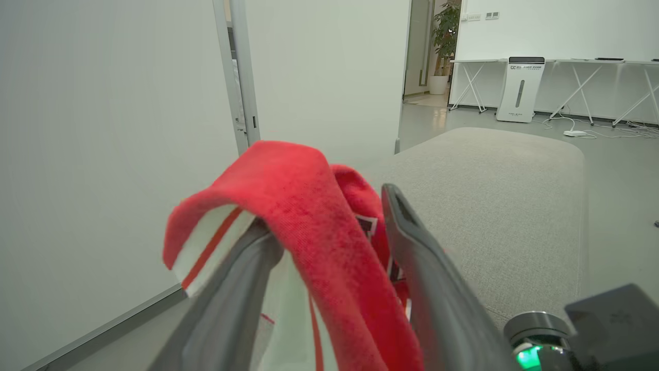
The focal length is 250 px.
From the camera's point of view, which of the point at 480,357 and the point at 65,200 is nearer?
the point at 480,357

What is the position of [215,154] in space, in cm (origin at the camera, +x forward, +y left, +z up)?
(70.1, 31.6, 6.5)

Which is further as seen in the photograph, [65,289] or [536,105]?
[536,105]

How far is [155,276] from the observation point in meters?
0.650

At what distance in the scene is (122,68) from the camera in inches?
19.88

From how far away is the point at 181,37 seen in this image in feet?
1.877

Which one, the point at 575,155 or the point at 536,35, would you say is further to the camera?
the point at 536,35

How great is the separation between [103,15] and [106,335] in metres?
0.761

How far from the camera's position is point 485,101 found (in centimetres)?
336.5

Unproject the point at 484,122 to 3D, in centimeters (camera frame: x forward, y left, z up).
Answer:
(302.2, -187.4, 66.3)

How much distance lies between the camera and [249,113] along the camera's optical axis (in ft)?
2.454

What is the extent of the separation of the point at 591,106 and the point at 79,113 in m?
3.967

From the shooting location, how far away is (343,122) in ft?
3.552

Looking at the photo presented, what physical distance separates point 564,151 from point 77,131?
132.1 centimetres

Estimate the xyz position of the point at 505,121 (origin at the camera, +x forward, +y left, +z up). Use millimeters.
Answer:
(2992, -2119, 672)

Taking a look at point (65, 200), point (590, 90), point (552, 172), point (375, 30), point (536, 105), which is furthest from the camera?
point (536, 105)

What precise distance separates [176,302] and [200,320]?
0.857 meters

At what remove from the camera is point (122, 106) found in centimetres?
52.0

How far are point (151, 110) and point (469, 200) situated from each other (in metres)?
0.724

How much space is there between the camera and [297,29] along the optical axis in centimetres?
80.0

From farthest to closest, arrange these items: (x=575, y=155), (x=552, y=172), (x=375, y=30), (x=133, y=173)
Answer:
1. (x=375, y=30)
2. (x=575, y=155)
3. (x=552, y=172)
4. (x=133, y=173)

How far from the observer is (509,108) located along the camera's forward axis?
2.910 meters

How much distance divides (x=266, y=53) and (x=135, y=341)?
85.2 centimetres
